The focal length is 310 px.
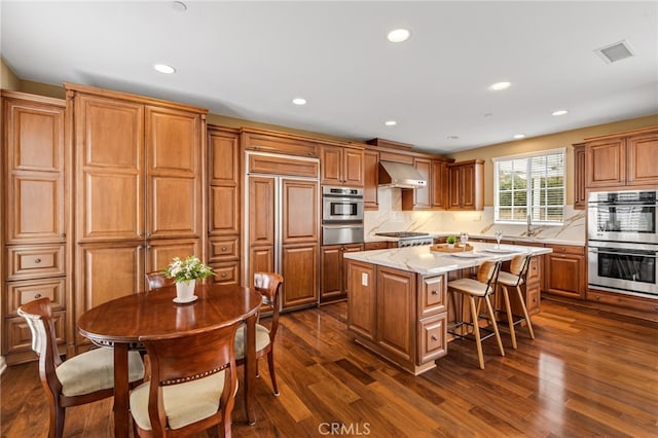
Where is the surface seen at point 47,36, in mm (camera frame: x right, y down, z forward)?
(-2053, -1332, 2234)

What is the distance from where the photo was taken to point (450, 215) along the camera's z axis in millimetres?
6680

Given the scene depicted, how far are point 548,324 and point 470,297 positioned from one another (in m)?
1.67

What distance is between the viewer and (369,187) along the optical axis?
17.0ft

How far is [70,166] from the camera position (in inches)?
109

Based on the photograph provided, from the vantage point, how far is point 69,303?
279cm

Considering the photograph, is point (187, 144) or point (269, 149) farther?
point (269, 149)

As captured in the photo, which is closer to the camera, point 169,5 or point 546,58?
point 169,5

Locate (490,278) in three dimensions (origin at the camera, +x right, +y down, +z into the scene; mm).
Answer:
(1435, 524, 2713)

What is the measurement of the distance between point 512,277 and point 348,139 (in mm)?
3367

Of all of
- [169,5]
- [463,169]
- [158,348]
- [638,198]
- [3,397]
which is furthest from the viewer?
[463,169]

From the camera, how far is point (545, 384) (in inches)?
94.3

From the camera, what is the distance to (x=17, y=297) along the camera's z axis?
2.68 meters

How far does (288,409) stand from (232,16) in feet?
8.81

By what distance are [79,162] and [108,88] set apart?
91 cm

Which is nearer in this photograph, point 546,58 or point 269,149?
point 546,58

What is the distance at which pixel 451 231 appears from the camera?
21.5ft

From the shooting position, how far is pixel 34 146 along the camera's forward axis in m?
2.71

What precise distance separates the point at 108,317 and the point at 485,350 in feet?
10.3

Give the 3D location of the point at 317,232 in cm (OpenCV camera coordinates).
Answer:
(-17, 20, 442)

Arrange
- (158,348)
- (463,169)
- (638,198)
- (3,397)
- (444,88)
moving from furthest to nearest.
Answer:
(463,169), (638,198), (444,88), (3,397), (158,348)

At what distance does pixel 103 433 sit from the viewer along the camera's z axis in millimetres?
1900

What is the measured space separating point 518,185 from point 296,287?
14.5 feet
